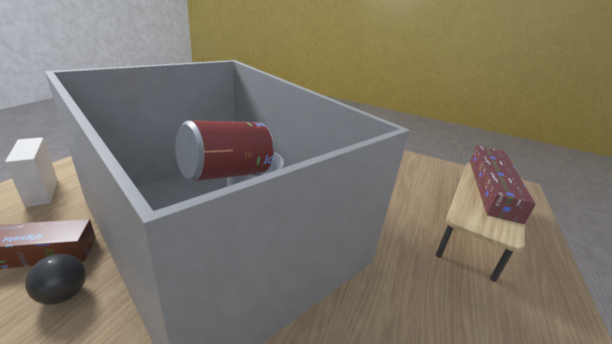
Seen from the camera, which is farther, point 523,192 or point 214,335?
point 523,192

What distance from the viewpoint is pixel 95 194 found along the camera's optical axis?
1.221 feet

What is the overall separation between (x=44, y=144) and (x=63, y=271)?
30.9 cm

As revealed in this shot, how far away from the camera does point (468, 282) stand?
466 millimetres

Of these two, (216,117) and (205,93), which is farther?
(216,117)

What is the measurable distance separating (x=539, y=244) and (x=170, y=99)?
710mm

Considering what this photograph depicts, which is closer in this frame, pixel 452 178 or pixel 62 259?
pixel 62 259

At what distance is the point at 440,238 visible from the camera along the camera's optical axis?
21.59 inches

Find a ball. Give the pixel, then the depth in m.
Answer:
[55, 279], 0.349 m

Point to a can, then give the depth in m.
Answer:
[223, 149], 0.373 m

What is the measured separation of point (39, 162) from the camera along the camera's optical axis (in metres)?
0.510

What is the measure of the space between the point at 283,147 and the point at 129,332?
13.61 inches

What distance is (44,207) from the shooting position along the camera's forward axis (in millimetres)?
518

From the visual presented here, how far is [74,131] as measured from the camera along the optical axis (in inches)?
13.81

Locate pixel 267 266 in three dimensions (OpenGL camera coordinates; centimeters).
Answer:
(-3.7, -9.0, -29.8)

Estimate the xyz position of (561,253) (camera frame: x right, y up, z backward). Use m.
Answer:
(0.446, -0.142, -0.545)

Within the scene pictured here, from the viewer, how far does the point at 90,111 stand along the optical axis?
48.6 cm

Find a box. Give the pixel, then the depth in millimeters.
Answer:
(501, 185), 481 millimeters

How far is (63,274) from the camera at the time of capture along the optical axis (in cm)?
35.4

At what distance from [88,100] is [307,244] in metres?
0.409
